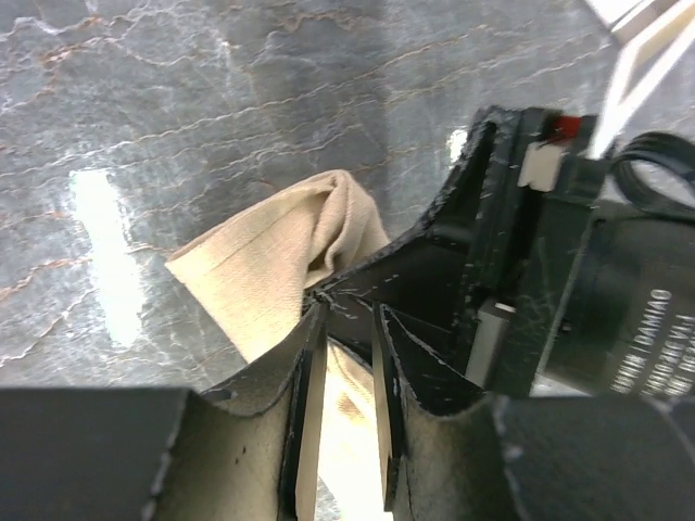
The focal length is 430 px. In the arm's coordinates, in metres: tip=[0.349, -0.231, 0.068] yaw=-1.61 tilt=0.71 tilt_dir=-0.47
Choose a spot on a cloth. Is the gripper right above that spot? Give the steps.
Cloth: at (250, 268)
Spot straight below the gripper: (330, 295)
Offset right in the picture ≈ -0.030 m
Offset up in the picture ≈ 0.013 m
Picture right, in the arm's axes = (cos(yaw), sin(yaw)) = (cos(-1.61), sin(-1.61)) = (-0.039, -0.999)
Picture up, in the arm's axes = (-sin(yaw), cos(yaw)) = (0.999, -0.039)
Move = offset right * picture right + offset up * picture up = -0.030 * (-0.039, -0.999) + 0.013 * (0.999, -0.039) = (0.014, 0.029) m
Goal = tip + move = (0.349, -0.231) + (0.014, 0.029) = (0.363, -0.202) m
Distance to move = sqrt(0.014^2 + 0.029^2) = 0.032 m
Lined up (within 0.02 m)? 0.032 >= 0.02, so no
